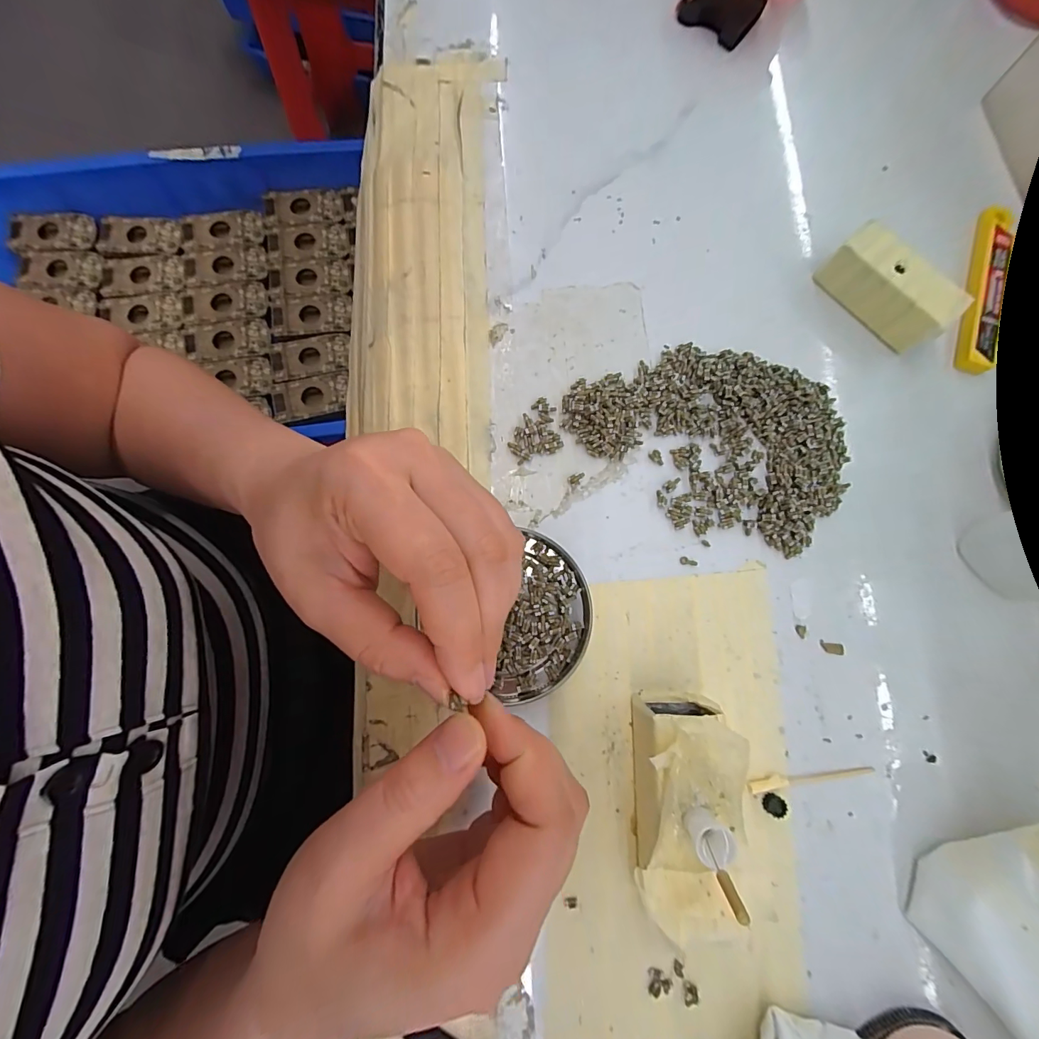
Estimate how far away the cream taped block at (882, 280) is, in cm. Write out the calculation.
Opposite edges: (841, 244), (943, 332)
True size ~ 7.1 cm
Size in the image = sqrt((943 - 841)**2 + (332 - 244)**2) = 135 px
Focal length ~ 440 px
Depth = focal length * true size / size in the image = 440 * 7.1 / 135 = 23.1 cm
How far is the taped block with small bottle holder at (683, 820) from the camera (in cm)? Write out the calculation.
Opposite edges: (686, 693), (694, 944)
True size ~ 10.2 cm
Size in the image = sqrt((694 - 686)**2 + (944 - 693)**2) = 251 px
Depth = focal length * true size / size in the image = 440 * 10.2 / 251 = 17.9 cm
